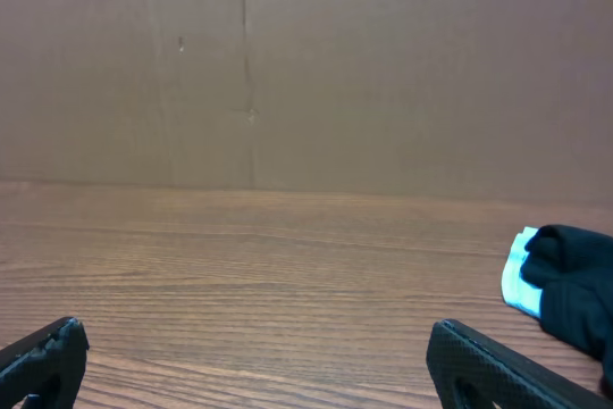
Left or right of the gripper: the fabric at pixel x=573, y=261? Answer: The answer is right.
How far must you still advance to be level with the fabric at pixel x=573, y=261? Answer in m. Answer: I'd say 0.254 m.
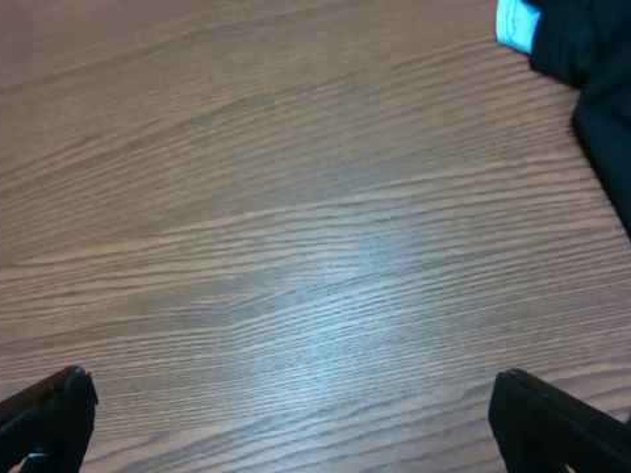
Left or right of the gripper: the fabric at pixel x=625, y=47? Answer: The answer is right.
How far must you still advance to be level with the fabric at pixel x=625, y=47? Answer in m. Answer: I'd say 0.262 m.
